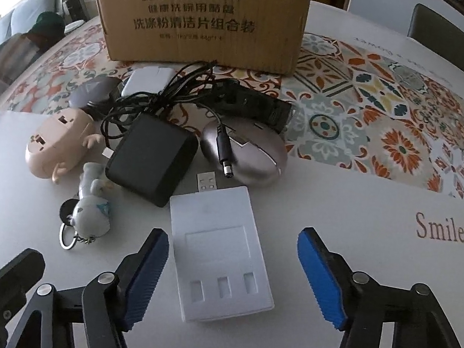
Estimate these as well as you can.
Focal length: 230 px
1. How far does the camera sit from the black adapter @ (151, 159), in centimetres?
The depth of the black adapter @ (151, 159) is 13.5 centimetres.
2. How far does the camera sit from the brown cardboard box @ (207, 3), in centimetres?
The depth of the brown cardboard box @ (207, 3) is 17.6 centimetres.
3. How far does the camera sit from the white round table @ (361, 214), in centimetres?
The depth of the white round table @ (361, 214) is 15.1 centimetres.
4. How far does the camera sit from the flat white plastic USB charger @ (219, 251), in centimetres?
The depth of the flat white plastic USB charger @ (219, 251) is 12.0 centimetres.
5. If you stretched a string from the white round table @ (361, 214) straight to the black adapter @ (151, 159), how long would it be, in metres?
As the crow flies, the white round table @ (361, 214) to the black adapter @ (151, 159) is 0.151 metres.
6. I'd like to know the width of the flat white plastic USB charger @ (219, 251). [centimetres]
For the flat white plastic USB charger @ (219, 251), the width is 4.8 centimetres.
